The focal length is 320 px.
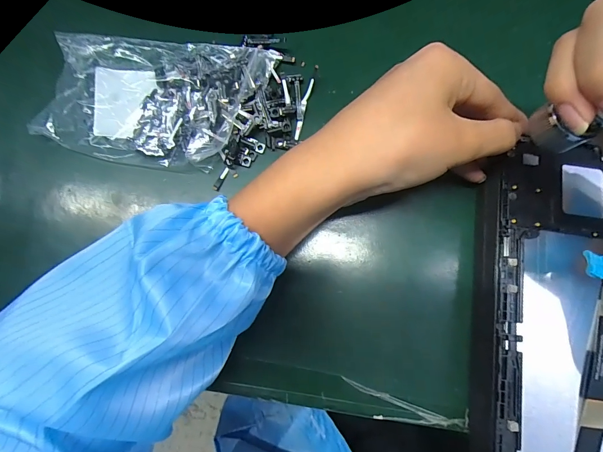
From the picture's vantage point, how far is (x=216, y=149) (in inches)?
8.29

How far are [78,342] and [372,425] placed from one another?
262 mm

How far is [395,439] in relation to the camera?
283mm

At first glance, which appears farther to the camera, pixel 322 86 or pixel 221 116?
pixel 322 86

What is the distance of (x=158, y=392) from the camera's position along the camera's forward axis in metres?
0.141

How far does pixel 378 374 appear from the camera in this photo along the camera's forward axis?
0.660 feet

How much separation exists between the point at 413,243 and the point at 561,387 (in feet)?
0.372

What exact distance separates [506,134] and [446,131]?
44 mm

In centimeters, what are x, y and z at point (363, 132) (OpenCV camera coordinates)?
(2.8, -4.3, 14.6)

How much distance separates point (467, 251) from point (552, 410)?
3.84 inches

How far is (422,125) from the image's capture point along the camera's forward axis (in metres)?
0.151

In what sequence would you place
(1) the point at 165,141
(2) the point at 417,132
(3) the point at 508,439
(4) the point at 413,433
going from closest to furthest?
(2) the point at 417,132
(3) the point at 508,439
(1) the point at 165,141
(4) the point at 413,433

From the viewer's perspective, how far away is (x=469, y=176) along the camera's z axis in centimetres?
21.1

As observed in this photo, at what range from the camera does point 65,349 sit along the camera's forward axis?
11.9cm

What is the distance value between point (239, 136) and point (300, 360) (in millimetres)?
152

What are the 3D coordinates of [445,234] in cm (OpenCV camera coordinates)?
(9.7, 0.6, 21.7)

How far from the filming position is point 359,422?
0.288m

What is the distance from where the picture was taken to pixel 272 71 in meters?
0.225

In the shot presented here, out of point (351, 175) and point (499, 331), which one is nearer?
point (351, 175)

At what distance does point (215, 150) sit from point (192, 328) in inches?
4.92

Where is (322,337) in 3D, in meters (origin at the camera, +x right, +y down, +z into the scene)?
(0.014, 0.072, 0.207)

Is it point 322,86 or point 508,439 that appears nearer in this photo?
point 508,439

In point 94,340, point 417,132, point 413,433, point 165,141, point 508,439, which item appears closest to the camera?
point 94,340
